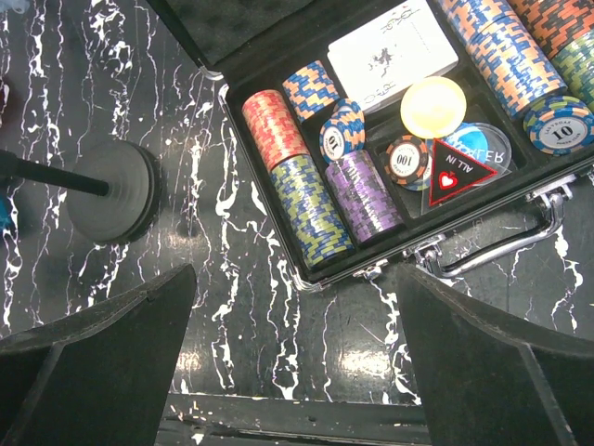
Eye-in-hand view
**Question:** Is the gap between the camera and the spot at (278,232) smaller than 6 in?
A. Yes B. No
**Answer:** B

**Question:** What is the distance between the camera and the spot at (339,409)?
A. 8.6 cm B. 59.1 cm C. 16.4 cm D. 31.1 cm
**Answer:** D

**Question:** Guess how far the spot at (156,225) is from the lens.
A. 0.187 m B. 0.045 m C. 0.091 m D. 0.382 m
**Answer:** D

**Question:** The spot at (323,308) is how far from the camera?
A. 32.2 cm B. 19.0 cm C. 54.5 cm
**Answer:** A

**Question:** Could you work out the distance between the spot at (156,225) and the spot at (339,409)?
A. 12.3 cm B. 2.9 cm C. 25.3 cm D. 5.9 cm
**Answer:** C

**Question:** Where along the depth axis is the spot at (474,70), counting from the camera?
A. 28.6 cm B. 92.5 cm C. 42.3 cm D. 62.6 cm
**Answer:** A

